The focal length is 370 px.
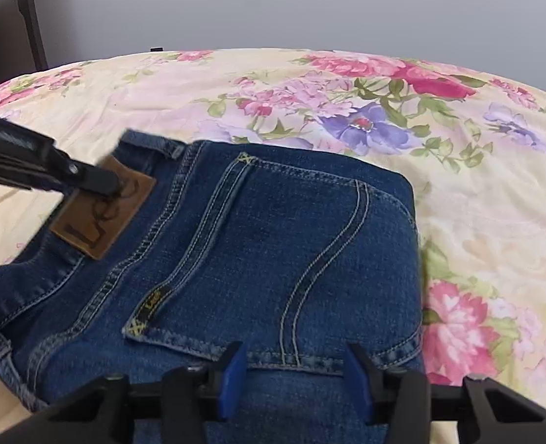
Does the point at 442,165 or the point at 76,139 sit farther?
the point at 76,139

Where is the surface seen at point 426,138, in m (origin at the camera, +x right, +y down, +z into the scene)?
(0.159, -0.092, 0.358)

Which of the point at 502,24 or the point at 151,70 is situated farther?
the point at 502,24

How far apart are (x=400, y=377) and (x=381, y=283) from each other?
0.110m

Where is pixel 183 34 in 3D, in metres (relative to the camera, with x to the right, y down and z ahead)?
(-0.493, -1.023, 1.766)

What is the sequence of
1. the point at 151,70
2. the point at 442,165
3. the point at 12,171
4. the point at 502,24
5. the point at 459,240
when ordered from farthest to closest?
1. the point at 502,24
2. the point at 151,70
3. the point at 442,165
4. the point at 459,240
5. the point at 12,171

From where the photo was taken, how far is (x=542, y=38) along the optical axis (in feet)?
3.706

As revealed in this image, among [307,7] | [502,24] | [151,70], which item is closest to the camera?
[151,70]

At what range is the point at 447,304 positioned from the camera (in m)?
0.209

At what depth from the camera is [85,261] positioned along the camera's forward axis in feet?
0.726

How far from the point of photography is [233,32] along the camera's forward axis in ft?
5.503

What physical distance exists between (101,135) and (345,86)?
12.48 inches

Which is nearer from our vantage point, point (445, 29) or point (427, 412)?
point (427, 412)

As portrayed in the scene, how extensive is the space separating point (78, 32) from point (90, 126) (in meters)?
2.138

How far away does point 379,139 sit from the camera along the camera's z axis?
0.357 m

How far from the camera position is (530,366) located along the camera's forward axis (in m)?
0.167

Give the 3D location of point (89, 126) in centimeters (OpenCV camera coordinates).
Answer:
(-24.8, -13.4, 44.2)

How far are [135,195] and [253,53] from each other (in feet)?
1.511

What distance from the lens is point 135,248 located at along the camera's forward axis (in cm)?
22.5

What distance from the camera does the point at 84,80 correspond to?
0.624 meters

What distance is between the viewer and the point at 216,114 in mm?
418

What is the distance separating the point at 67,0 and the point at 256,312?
2.593 meters

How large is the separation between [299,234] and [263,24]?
168.9cm
